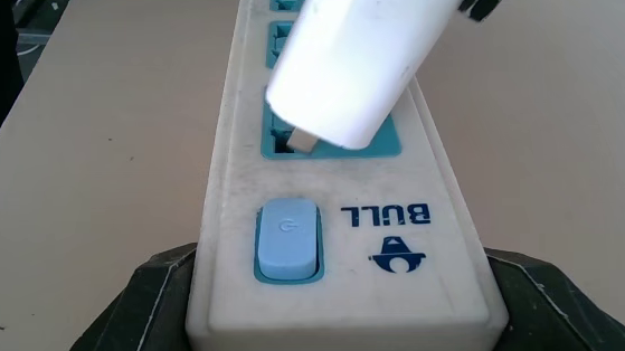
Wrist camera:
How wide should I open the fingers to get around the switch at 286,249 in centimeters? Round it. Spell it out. one centimetre
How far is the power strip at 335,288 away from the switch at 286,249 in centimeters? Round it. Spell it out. one centimetre
